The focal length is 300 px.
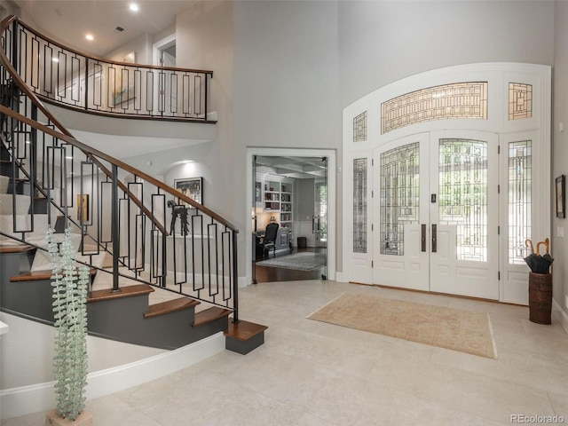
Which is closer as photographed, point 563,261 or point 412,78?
point 563,261

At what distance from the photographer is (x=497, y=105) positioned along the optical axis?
4453 millimetres

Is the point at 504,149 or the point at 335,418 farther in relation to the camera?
the point at 504,149

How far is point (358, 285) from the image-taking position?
18.0 ft

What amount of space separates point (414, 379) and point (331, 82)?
5066 mm

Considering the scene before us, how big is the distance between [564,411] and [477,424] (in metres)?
0.70

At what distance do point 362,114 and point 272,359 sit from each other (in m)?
4.55

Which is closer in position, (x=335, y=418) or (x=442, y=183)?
(x=335, y=418)

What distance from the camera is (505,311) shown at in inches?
160

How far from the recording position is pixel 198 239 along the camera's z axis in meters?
5.82

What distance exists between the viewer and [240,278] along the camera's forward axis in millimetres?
5414

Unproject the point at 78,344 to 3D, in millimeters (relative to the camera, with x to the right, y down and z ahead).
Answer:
(-1184, 759, 1727)

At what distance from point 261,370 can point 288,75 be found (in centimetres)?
495

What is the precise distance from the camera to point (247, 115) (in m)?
5.47

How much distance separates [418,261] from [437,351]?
230 centimetres

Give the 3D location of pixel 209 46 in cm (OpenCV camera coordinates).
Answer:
(-143, -321, 578)

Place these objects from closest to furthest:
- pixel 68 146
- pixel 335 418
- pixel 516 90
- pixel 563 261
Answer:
pixel 335 418 → pixel 563 261 → pixel 516 90 → pixel 68 146

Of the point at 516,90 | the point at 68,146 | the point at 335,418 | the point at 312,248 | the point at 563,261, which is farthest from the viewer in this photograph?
the point at 312,248

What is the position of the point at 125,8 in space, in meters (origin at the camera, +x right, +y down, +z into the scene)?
(-3.37, -4.35, 6.37)

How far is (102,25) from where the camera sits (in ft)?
22.7

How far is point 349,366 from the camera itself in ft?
8.63

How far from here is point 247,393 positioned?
7.27 feet

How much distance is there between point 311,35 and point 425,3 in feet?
6.37
